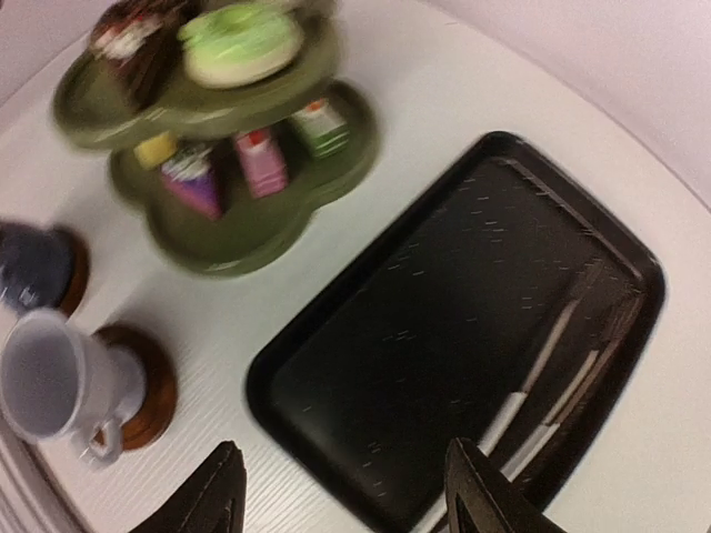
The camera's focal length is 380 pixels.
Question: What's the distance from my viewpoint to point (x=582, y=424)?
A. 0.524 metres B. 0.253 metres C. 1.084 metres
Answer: B. 0.253 metres

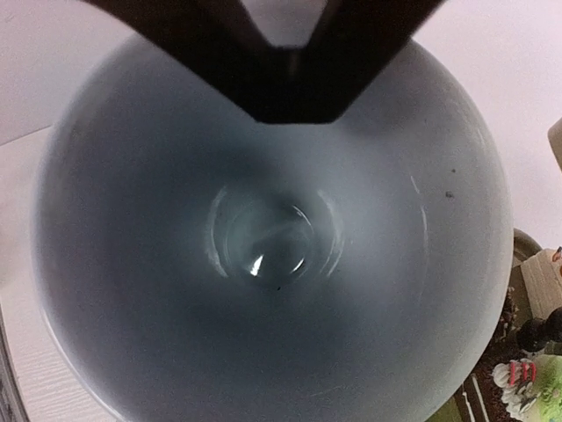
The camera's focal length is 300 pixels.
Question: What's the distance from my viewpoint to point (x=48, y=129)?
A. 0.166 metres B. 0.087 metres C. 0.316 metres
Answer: C. 0.316 metres

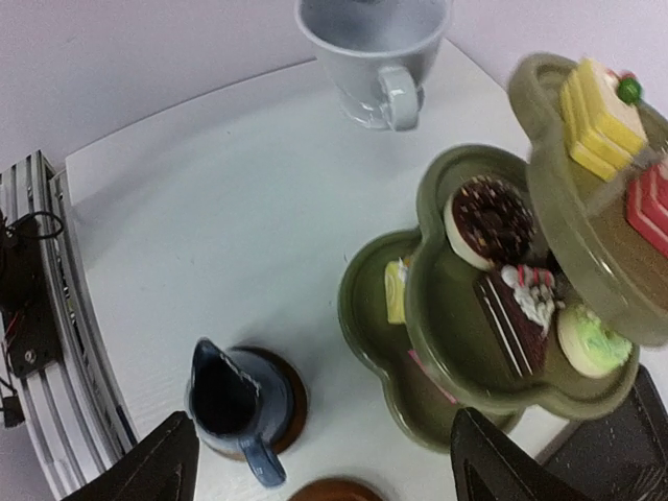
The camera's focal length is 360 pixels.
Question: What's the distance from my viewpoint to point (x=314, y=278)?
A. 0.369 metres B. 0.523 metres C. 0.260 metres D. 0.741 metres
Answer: A. 0.369 metres

